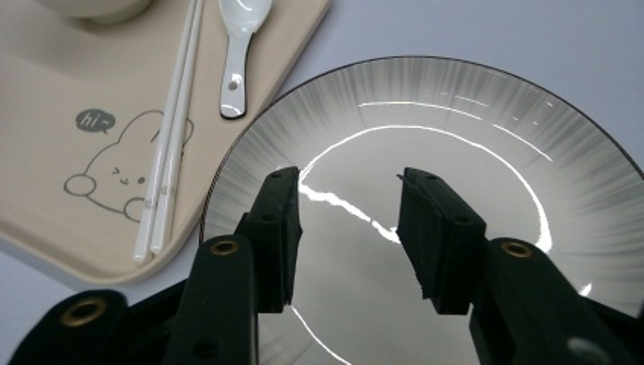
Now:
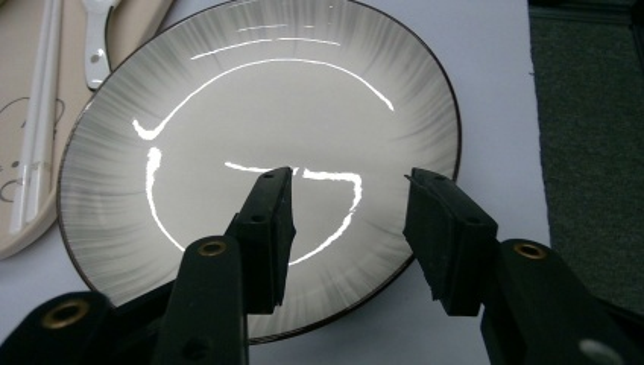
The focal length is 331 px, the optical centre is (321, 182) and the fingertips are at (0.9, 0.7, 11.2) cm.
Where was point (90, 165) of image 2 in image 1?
[228, 210]
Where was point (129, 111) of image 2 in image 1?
[269, 155]
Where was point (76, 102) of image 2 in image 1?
[206, 126]
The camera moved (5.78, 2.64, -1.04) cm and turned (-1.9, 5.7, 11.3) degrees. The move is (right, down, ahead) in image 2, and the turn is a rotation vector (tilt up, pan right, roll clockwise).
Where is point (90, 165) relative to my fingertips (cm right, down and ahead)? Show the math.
Match in image 1: (228, 210)
Lens distortion: small
Without the rotation = (228, 210) rotated by (1.9, -5.7, -11.3) degrees = (198, 221)
Parallax in x = 198 − 90 = 108 px
Pixels from centre = 198 − 321 = -123 px
Depth = (focal length × move right − pixels from centre × move ahead) ÷ parallax = (331 × 5.78 − (-123) × (-1.04)) ÷ 108 = (1913.18 − 127.92) ÷ 108 = 1785.26 ÷ 108 = 16.5 cm
Right of the camera = (x − centre x) × depth ÷ focal length = (90 − 321) × 16.5 ÷ 331 = -11.5 cm
Down from the camera = (y − centre y) × depth ÷ focal length = (165 − 182) × 16.5 ÷ 331 = -0.8 cm
Offset = (right, down, depth) − fingertips = (-11.5, -0.8, 16.5) − (0.9, 0.7, 11.2) = (-12.4, -1.5, 5.3) cm
Would closing now pinch that exact spot? no
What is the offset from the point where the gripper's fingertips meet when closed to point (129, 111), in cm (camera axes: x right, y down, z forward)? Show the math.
Match in image 1: (269, 155)
Lens distortion: small
Without the rotation = (269, 155) rotated by (1.9, -5.7, -11.3) degrees = (229, 158)
Parallax in x = 229 − 129 = 100 px
Pixels from centre = 229 − 321 = -92 px
Depth = (focal length × move right − pixels from centre × move ahead) ÷ parallax = (331 × 5.78 − (-92) × (-1.04)) ÷ 100 = (1913.18 − 95.68) ÷ 100 = 1817.5 ÷ 100 = 18.2 cm
Right of the camera = (x − centre x) × depth ÷ focal length = (129 − 321) × 18.2 ÷ 331 = -10.6 cm
Down from the camera = (y − centre y) × depth ÷ focal length = (111 − 182) × 18.2 ÷ 331 = -3.9 cm
Offset = (right, down, depth) − fingertips = (-10.6, -3.9, 18.2) − (0.9, 0.7, 11.2) = (-11.5, -4.6, 7.0) cm
Would closing now pinch that exact spot? no
